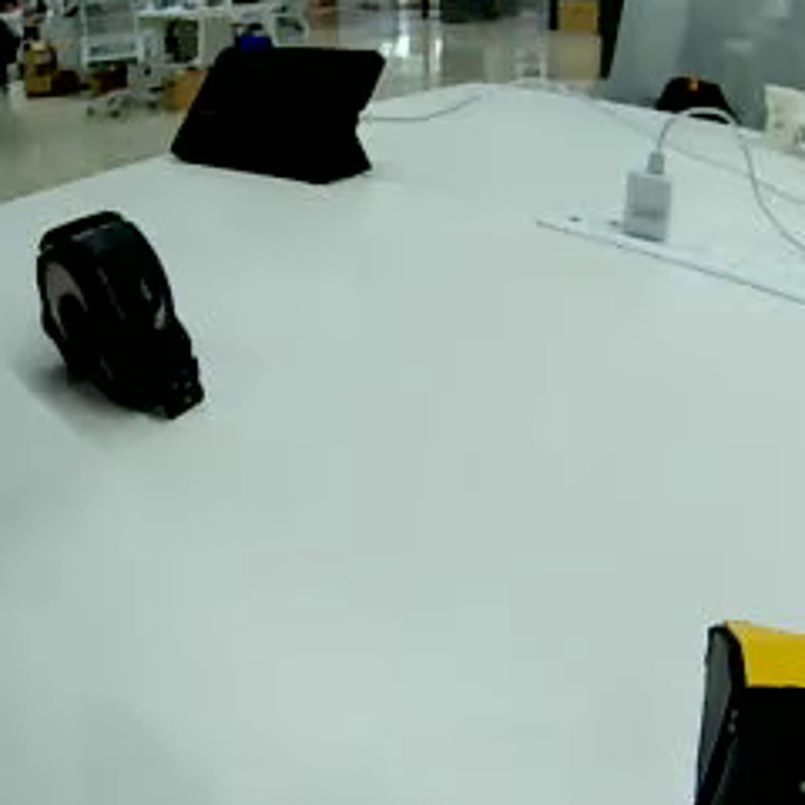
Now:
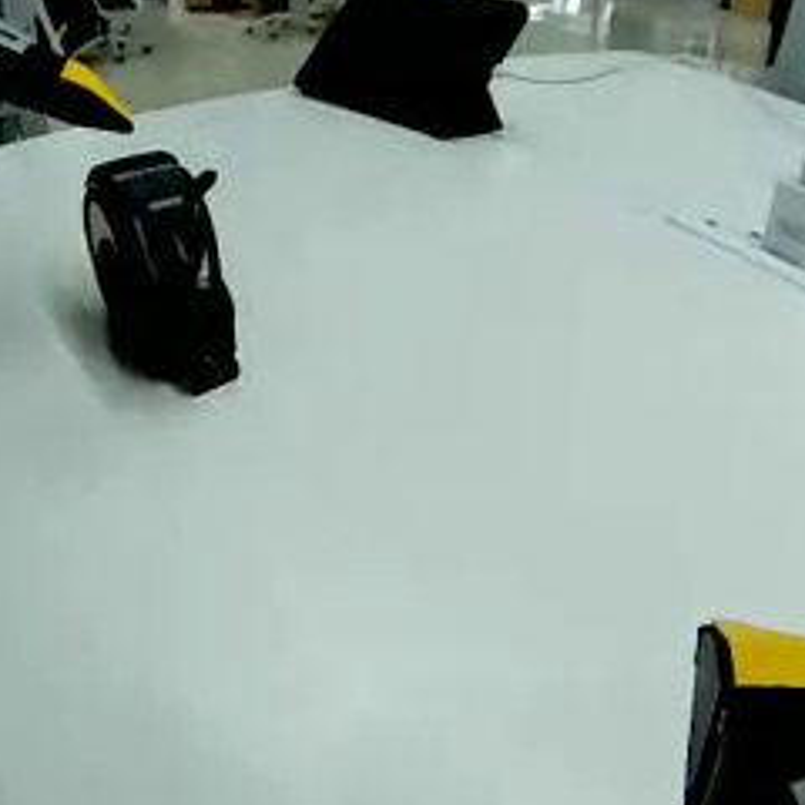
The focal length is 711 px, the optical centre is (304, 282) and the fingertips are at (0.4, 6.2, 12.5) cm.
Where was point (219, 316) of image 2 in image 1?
[179, 349]
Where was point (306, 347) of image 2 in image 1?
[247, 379]
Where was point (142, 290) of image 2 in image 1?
[106, 334]
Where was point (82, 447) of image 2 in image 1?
[63, 484]
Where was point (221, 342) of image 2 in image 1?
[185, 370]
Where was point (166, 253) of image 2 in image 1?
[132, 295]
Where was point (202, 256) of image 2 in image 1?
[160, 297]
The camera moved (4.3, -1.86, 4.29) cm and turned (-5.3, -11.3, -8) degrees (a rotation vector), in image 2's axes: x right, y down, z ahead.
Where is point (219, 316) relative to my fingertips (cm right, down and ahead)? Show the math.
Match in image 1: (179, 349)
Lens distortion: small
Without the rotation = (179, 349) rotated by (5.3, 11.3, 8) degrees = (317, 275)
Disparity in x = 317 - 219 = 98 px
Pixels from centre = 317 - 304 = 13 px
Depth = (focal length * move right - pixels from centre * move ahead) / disparity = (711 * 4.3 - 13 * 4.29) / 98 = (3057.3 - 55.77) / 98 = 3001.53 / 98 = 30.6 cm
Right of the camera = (x - centre x) * depth / focal length = (219 - 304) * 30.6 / 711 = -3.7 cm
Down from the camera = (y - centre y) * depth / focal length = (316 - 282) * 30.6 / 711 = 1.5 cm
From the fingertips = (right, down, depth) - fingertips = (-3.7, 1.5, 30.6) - (0.4, 6.2, 12.5) = (-4.1, -4.7, 18.1) cm
If I closed now, would that point be between the fingertips? no
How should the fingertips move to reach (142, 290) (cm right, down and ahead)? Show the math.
Match in image 1: (106, 334)
Lens distortion: small
Without the rotation = (106, 334) rotated by (5.3, 11.3, 8) degrees = (250, 250)
Disparity in x = 250 - 142 = 108 px
Pixels from centre = 250 - 304 = -54 px
Depth = (focal length * move right - pixels from centre * move ahead) / disparity = (711 * 4.3 - (-54) * 4.29) / 108 = (3057.3 - (-231.66)) / 108 = 3288.96 / 108 = 30.5 cm
Right of the camera ≈ -7.1 cm
Down from the camera ≈ 0.3 cm
From the fingertips = (right, down, depth) - fingertips = (-7.1, 0.3, 30.5) - (0.4, 6.2, 12.5) = (-7.5, -5.9, 18.0) cm
If I closed now, would that point be between the fingertips? no
